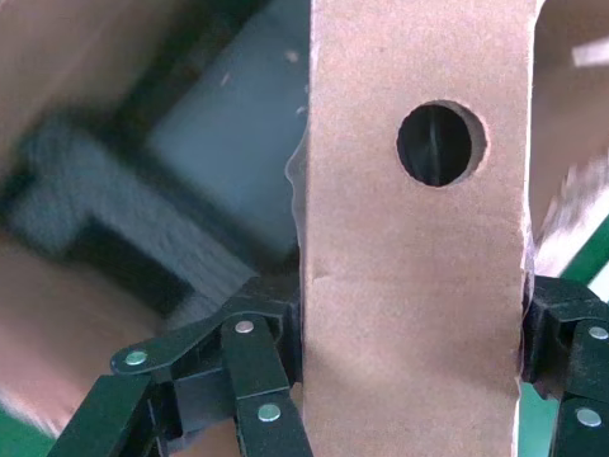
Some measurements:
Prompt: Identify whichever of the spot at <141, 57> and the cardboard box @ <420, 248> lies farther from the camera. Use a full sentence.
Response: Between the spot at <141, 57> and the cardboard box @ <420, 248>, the more distant from the lens is the spot at <141, 57>.

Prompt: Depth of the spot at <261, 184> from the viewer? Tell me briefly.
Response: The spot at <261, 184> sits 52.6 centimetres from the camera.

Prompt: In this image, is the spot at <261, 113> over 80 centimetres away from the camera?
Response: no

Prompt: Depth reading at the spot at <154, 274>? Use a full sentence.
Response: From the lens, the spot at <154, 274> is about 44.4 centimetres away.

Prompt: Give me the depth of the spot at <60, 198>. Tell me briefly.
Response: The spot at <60, 198> is at a depth of 42.0 centimetres.

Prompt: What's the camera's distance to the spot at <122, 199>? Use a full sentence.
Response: The distance between the lens and the spot at <122, 199> is 42.2 centimetres.

